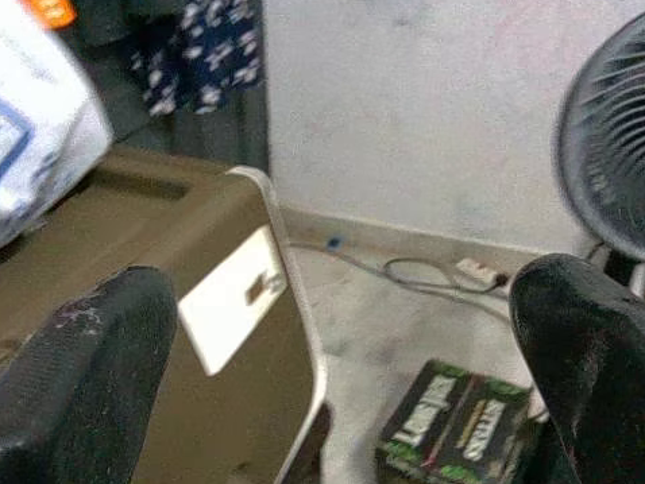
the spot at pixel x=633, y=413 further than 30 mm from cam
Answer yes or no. Yes
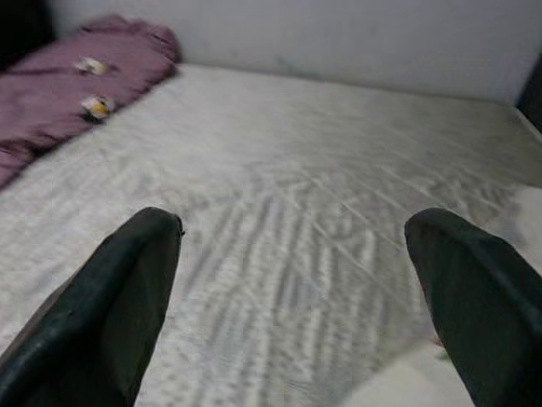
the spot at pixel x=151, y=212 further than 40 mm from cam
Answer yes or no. Yes
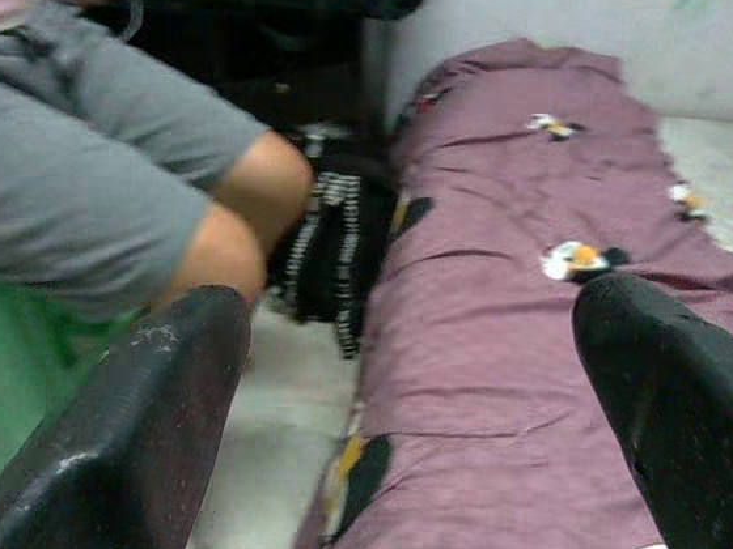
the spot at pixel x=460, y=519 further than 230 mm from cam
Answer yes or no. Yes
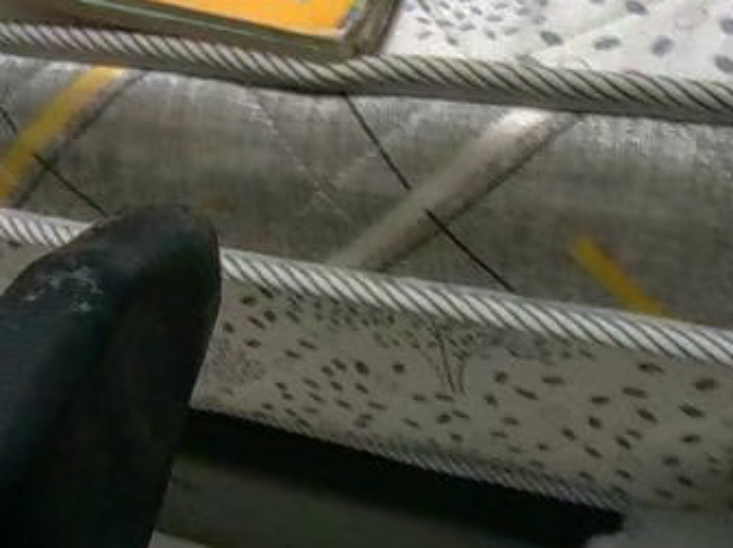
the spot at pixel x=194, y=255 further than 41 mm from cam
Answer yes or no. Yes
